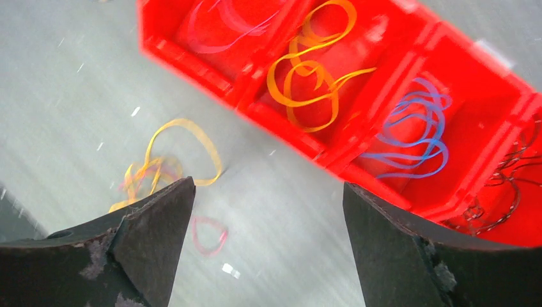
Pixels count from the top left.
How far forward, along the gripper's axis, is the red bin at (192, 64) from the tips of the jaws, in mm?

174 millimetres

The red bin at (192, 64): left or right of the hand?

left

